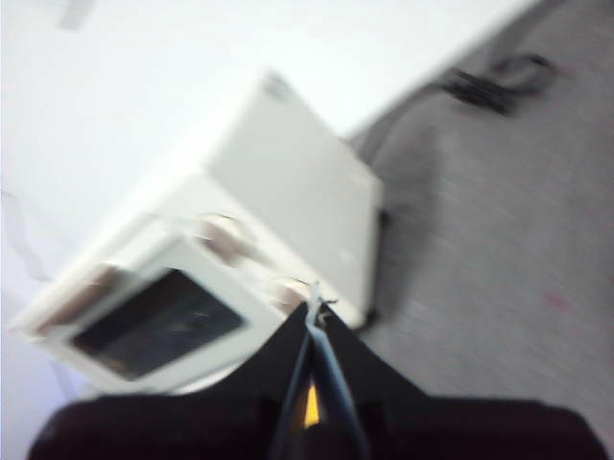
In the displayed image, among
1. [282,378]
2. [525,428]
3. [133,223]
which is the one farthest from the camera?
[133,223]

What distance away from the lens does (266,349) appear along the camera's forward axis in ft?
0.316

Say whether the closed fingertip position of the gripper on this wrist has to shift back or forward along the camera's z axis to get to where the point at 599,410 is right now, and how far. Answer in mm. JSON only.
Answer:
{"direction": "forward", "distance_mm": 82}

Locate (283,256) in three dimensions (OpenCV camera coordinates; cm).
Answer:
(-2.3, 2.1, 32.2)

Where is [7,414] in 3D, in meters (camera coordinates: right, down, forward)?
(-0.702, 0.426, 0.982)

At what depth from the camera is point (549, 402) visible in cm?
23.5

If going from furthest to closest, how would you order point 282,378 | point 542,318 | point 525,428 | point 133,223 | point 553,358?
point 133,223
point 542,318
point 553,358
point 282,378
point 525,428

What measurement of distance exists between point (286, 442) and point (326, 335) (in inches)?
1.05

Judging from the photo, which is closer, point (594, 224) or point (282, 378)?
point (282, 378)

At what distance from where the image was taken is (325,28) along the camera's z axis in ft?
2.257

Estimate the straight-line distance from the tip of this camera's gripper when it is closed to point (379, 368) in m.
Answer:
0.047

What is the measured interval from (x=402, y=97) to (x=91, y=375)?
24.47 inches

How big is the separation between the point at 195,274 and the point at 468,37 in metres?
0.573

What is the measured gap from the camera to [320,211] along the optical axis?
14.50 inches

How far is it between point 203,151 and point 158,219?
6.4cm

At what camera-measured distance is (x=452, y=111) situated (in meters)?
0.578

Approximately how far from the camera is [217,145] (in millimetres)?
311

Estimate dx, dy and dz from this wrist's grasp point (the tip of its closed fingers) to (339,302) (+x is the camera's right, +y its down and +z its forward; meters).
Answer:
(0.019, 0.033, 0.208)

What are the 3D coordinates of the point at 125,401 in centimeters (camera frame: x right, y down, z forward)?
(-2.5, 2.2, 5.6)

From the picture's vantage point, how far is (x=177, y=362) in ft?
1.484

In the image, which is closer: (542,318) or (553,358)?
(553,358)

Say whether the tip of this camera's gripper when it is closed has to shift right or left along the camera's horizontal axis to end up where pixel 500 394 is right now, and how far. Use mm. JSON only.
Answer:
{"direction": "right", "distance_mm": 110}

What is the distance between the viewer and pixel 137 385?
504 millimetres

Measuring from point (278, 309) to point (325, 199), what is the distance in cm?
10.3

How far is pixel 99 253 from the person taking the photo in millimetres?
360

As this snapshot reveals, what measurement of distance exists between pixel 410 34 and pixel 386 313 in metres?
0.493

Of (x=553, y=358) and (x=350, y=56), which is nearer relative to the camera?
(x=553, y=358)
